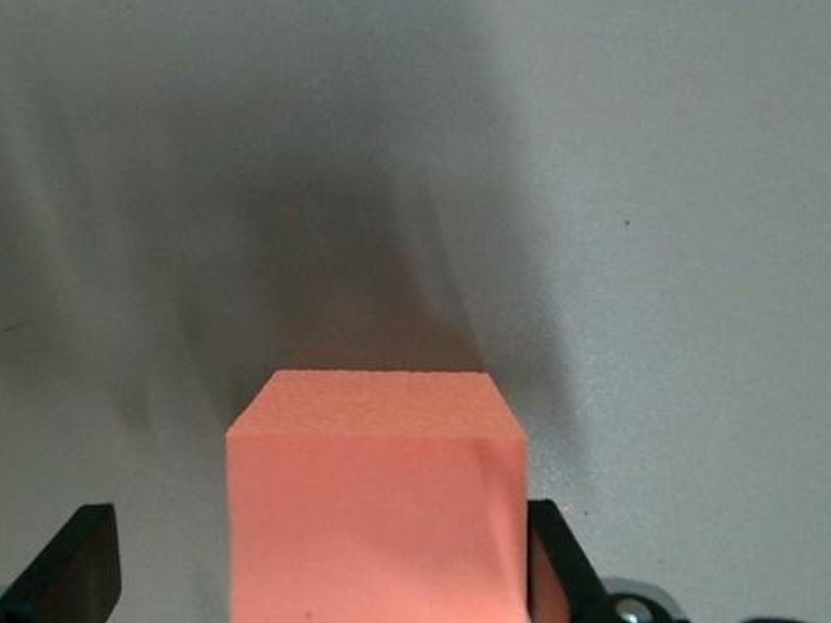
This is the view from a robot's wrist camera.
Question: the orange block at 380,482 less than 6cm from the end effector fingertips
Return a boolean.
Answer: True

